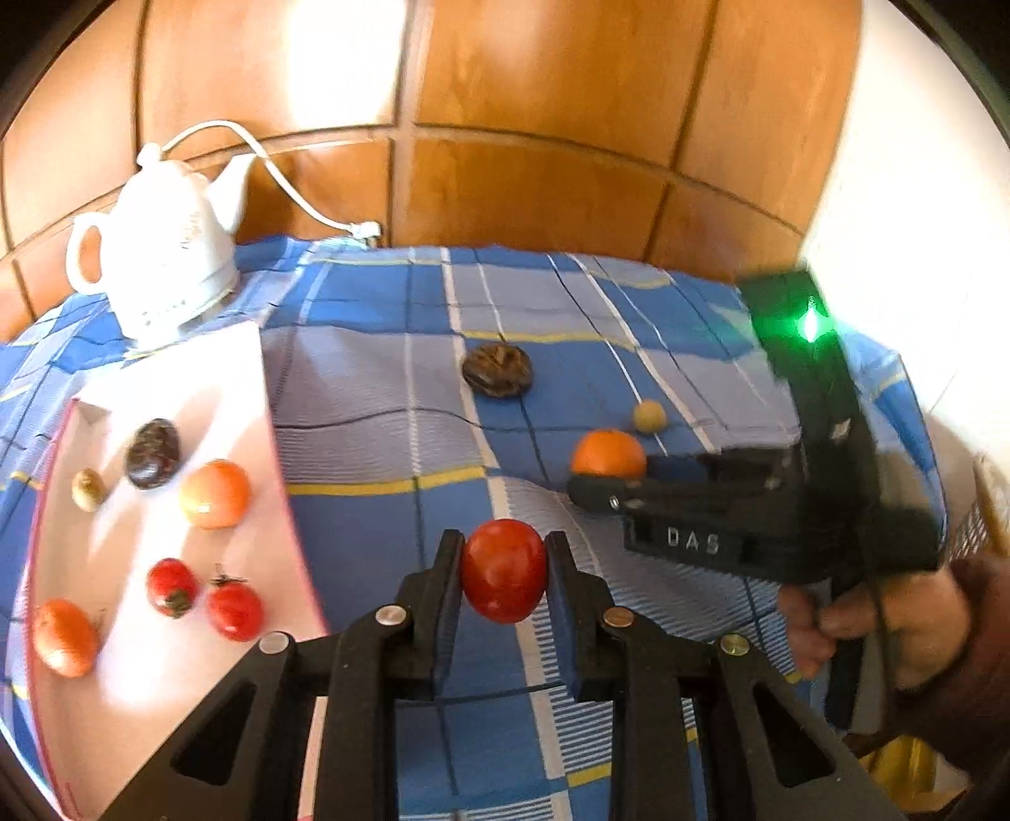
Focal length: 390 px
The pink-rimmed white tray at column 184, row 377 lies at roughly 22.2 centimeters from the camera.
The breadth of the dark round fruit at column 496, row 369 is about 4.9 centimeters.
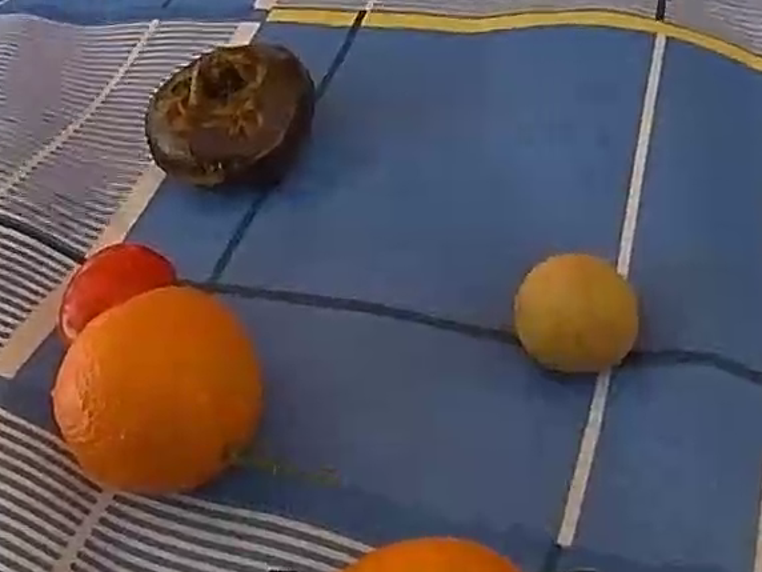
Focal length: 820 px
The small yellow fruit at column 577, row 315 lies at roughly 15.7 centimeters from the camera.
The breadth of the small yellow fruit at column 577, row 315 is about 2.4 centimeters.
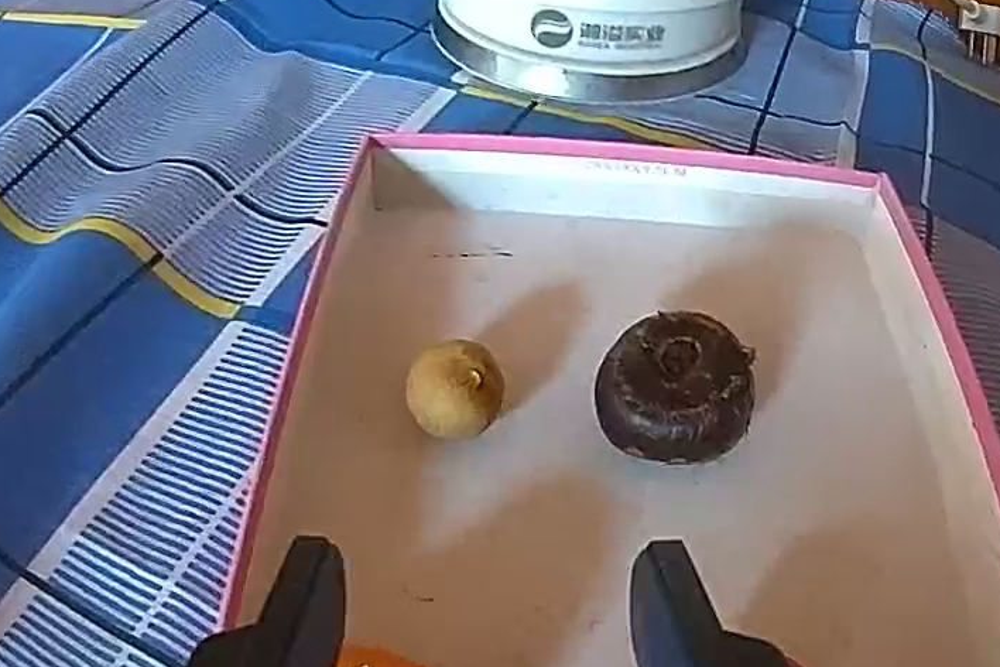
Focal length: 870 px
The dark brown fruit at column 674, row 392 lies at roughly 22.2 centimeters from the camera.
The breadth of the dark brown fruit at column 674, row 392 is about 4.2 centimeters.
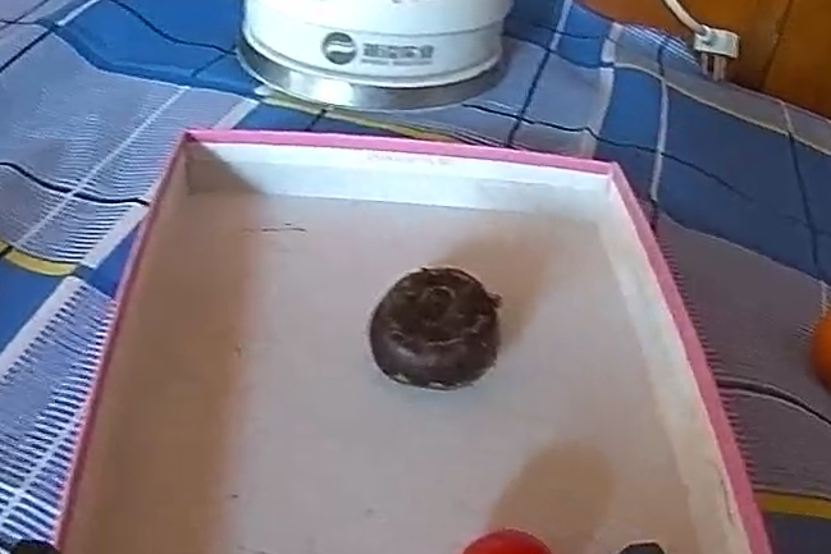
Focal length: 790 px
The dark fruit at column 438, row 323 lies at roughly 25.2 centimeters from the camera.
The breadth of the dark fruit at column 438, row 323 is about 4.3 centimeters.
